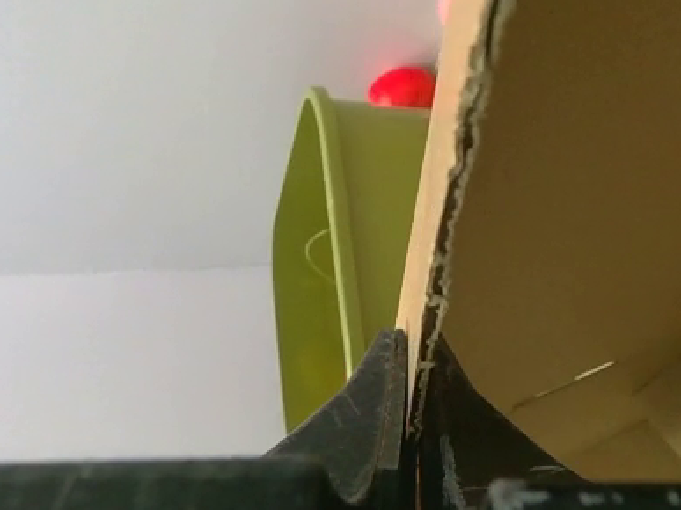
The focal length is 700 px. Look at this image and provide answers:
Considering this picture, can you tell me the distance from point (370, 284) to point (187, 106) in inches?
15.82

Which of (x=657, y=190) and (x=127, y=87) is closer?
(x=657, y=190)

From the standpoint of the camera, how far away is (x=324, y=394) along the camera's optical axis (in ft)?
2.53

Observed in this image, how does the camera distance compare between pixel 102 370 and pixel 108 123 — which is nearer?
pixel 108 123

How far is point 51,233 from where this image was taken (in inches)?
35.32

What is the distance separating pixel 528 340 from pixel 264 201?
2.336 ft

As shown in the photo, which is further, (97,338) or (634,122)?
(97,338)

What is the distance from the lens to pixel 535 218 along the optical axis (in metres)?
0.17

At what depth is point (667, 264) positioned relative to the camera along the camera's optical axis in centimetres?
22.3

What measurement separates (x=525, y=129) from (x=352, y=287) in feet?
0.95

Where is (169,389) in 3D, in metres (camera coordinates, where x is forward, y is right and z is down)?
(0.921, -0.218, 0.174)

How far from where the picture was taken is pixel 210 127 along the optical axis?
0.78 metres

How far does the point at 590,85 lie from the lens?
0.14m

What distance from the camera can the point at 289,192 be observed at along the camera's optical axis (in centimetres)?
69.2

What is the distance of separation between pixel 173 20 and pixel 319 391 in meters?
0.41

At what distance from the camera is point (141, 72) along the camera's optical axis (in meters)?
0.70

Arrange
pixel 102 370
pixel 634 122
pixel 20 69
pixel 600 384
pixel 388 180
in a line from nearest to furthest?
pixel 634 122, pixel 600 384, pixel 388 180, pixel 20 69, pixel 102 370

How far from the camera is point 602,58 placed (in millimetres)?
132

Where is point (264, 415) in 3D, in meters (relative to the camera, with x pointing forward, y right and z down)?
(0.919, -0.097, 0.211)

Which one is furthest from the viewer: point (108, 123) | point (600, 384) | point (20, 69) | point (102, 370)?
point (102, 370)

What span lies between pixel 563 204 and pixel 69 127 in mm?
679

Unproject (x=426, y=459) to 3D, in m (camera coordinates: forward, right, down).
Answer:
(0.091, 0.012, 0.027)

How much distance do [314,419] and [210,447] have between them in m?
0.84
